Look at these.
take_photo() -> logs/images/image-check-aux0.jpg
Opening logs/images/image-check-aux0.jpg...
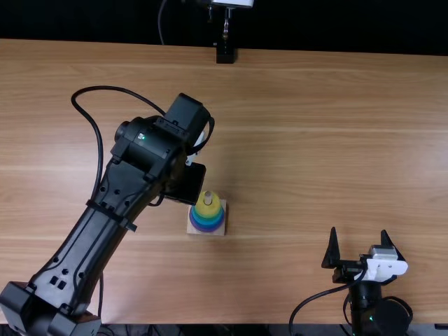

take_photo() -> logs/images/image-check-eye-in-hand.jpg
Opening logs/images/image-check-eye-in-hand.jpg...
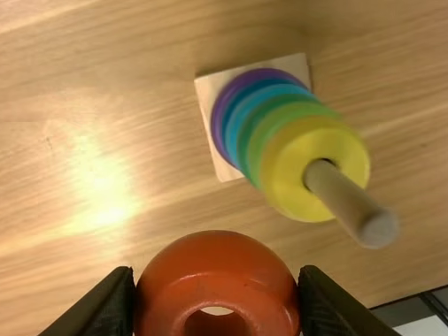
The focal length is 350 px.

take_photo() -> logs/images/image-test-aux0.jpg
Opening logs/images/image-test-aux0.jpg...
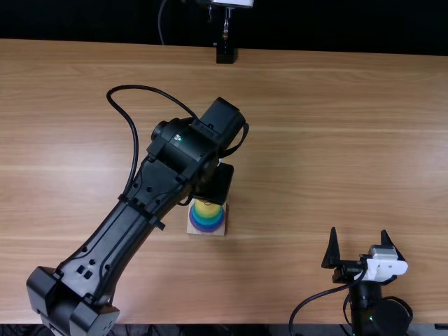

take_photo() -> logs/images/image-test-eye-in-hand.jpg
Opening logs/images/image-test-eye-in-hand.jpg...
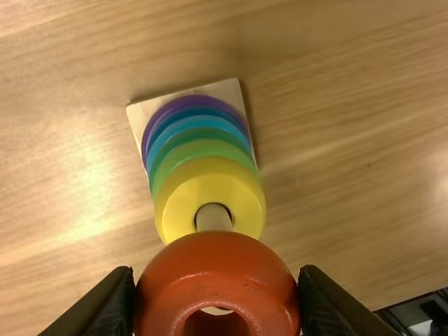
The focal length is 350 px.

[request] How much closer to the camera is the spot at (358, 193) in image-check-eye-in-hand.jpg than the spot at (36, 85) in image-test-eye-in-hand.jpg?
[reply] 12.9 cm
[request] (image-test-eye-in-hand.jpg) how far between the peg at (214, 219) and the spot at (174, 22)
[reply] approximately 17.1 cm
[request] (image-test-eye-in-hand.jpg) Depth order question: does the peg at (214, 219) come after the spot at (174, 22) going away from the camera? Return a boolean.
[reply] false
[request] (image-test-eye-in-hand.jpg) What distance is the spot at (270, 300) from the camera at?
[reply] approximately 8.1 cm
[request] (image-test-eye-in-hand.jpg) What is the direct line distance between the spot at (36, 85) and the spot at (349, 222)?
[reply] approximately 28.6 cm
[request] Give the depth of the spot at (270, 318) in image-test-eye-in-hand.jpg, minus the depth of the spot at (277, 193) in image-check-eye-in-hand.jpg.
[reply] -6.9 cm
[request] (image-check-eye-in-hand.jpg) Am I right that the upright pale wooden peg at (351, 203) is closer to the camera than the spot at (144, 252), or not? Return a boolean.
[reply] true
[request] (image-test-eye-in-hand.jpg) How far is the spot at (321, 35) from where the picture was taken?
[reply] approximately 26.5 cm
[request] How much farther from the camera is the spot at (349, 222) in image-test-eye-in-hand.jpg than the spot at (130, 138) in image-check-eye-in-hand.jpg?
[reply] 4.6 cm
